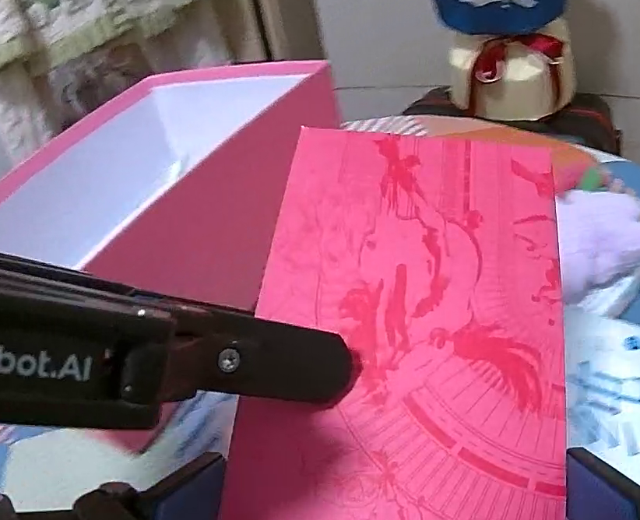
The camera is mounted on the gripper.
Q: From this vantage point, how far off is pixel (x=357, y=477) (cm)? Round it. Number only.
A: 13
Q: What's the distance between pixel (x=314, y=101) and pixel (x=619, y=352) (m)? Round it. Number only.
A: 0.27
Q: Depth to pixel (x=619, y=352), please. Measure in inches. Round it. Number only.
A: 10
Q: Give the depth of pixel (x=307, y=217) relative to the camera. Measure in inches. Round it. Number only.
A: 7
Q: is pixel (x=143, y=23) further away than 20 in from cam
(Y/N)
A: Y
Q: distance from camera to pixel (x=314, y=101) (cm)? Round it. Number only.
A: 41
